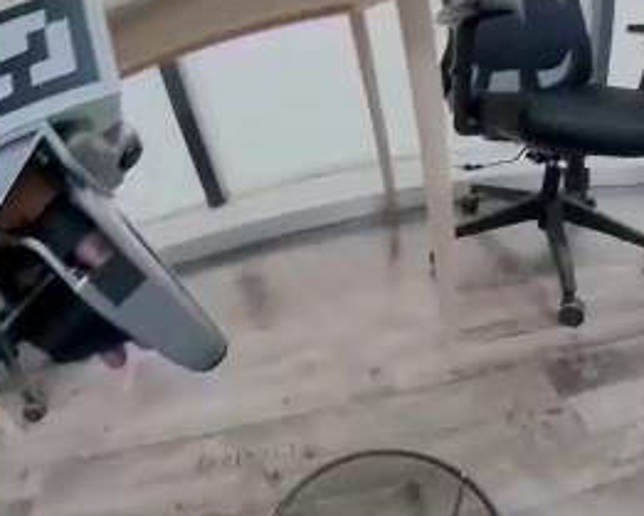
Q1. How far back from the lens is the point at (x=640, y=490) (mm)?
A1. Around 404mm

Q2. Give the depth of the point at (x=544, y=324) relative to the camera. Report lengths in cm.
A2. Around 77.4cm

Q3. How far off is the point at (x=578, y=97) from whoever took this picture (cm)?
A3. Around 71.6cm

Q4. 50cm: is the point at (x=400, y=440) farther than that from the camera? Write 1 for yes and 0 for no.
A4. 1

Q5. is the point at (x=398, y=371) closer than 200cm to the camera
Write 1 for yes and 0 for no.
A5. 1

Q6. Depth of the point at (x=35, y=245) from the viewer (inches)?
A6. Around 5.4in

